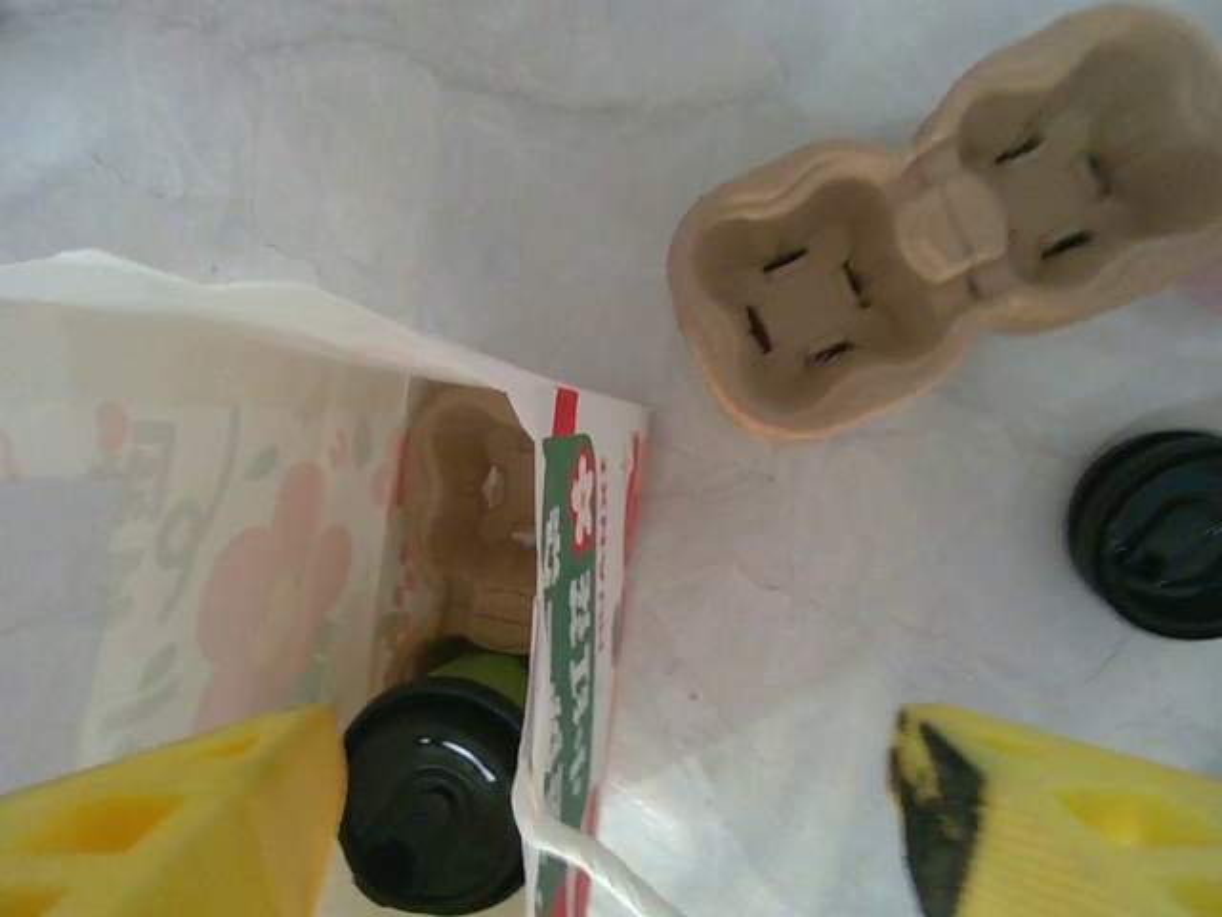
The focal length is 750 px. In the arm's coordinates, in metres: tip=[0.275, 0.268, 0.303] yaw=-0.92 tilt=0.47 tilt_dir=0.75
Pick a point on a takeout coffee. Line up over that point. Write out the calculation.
Takeout coffee: pixel (436, 793)
Going straight down, the gripper lands at: (641, 534)
Error right in the image ~ -0.073 m
Error up in the image ~ -0.083 m
Image right, in the arm's axes = (cos(yaw), sin(yaw)) = (cos(-0.92), sin(-0.92)) = (0.606, -0.796)
Image up, in the arm's axes = (-sin(yaw), cos(yaw)) = (0.796, 0.606)
Move = error right * image right + error up * image up = -0.073 * (0.606, -0.796) + (-0.083) * (0.796, 0.606) = (-0.110, 0.008) m
New position = tip + move = (0.275, 0.268) + (-0.110, 0.008) = (0.165, 0.276) m
Distance to move = sqrt((-0.110)**2 + 0.008**2) = 0.110 m
Lined up before moving (within 0.02 m)? 0.110 >= 0.02, so no
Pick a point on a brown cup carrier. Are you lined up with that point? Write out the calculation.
Brown cup carrier: pixel (468, 516)
Going straight down, the gripper lands at: (641, 534)
Error right in the image ~ -0.084 m
Error up in the image ~ 0.011 m
Image right, in the arm's axes = (cos(yaw), sin(yaw)) = (cos(-0.92), sin(-0.92)) = (0.606, -0.796)
Image up, in the arm's axes = (-sin(yaw), cos(yaw)) = (0.796, 0.606)
Move = error right * image right + error up * image up = -0.084 * (0.606, -0.796) + 0.011 * (0.796, 0.606) = (-0.042, 0.074) m
New position = tip + move = (0.275, 0.268) + (-0.042, 0.074) = (0.233, 0.342) m
Distance to move = sqrt((-0.042)**2 + 0.074**2) = 0.085 m
Lined up (within 0.02 m)? 0.085 >= 0.02, so no
